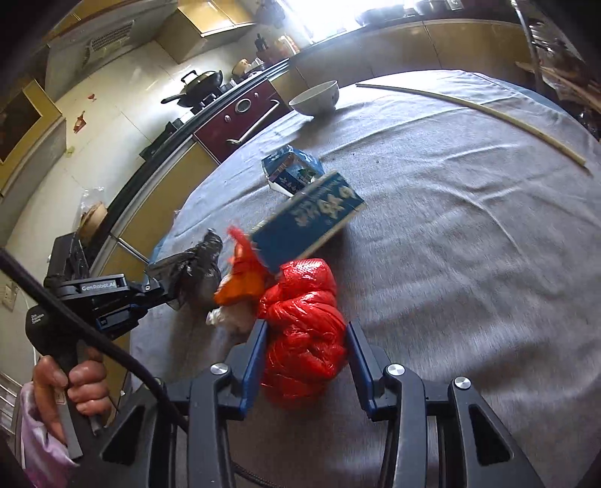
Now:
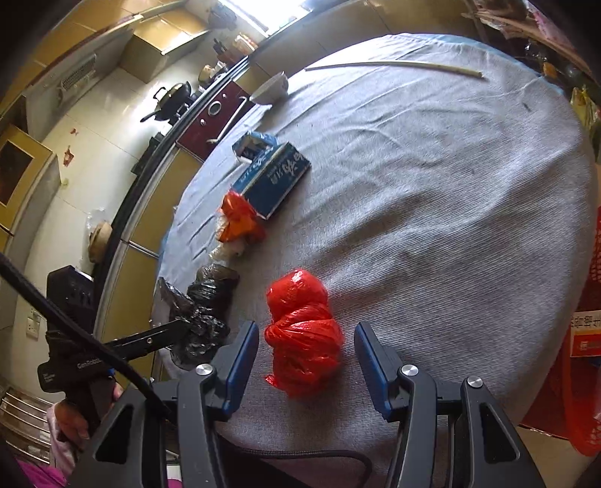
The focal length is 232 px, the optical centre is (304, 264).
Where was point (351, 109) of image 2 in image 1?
[436, 157]
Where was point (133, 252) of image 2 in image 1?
[121, 252]
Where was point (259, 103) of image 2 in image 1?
[300, 111]
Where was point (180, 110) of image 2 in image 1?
[205, 99]
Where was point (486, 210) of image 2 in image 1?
[587, 380]
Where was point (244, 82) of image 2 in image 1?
[280, 84]
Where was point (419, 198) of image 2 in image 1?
[535, 350]
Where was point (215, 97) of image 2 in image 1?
[246, 94]
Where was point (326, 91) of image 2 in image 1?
[394, 118]
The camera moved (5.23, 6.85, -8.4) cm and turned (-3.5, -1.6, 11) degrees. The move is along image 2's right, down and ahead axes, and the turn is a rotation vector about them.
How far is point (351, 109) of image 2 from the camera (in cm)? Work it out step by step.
Match in image 1: (436, 157)
Lens distortion: too large to triangulate
Estimated depth ≈ 26.4 cm
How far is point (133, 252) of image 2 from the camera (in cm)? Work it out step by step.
Match in image 1: (121, 252)
Lens distortion: too large to triangulate
Estimated depth ≈ 57.5 cm
